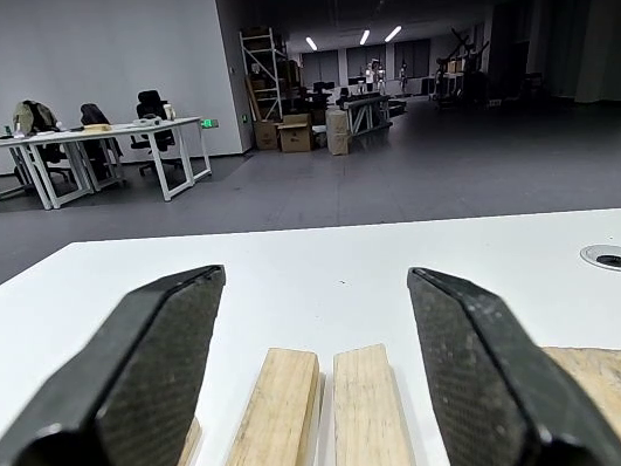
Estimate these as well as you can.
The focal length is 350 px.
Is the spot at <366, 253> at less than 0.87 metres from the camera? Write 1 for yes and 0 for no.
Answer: 1
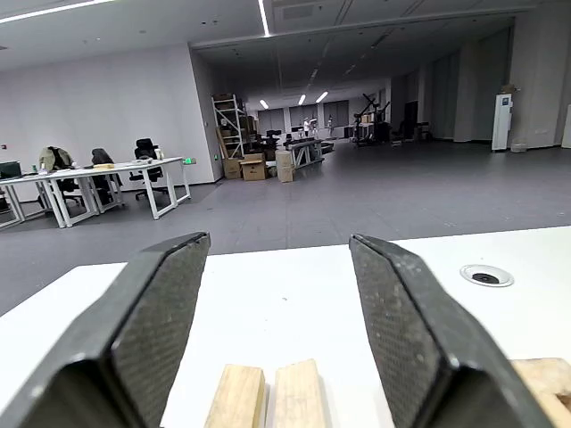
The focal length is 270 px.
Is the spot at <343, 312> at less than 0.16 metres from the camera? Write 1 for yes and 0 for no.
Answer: 0
